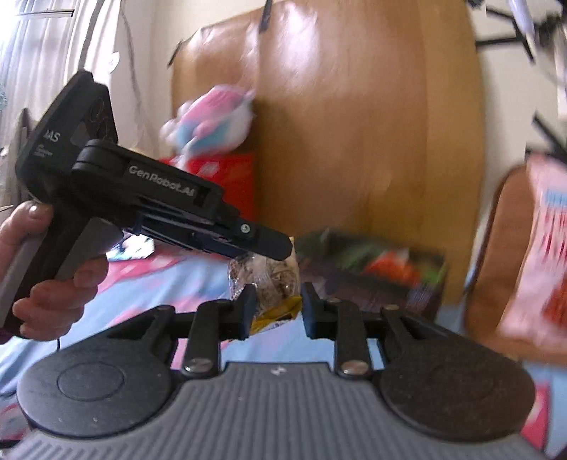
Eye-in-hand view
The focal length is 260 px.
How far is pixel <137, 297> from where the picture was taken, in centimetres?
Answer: 33.9 centimetres.
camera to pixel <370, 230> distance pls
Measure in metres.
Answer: 0.428 metres.
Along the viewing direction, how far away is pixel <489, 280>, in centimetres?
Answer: 30.2 centimetres.
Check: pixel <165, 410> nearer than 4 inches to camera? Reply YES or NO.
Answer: YES.
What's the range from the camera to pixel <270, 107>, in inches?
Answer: 18.8 inches.
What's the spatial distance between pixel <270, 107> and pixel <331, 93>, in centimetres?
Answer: 13.3 centimetres.
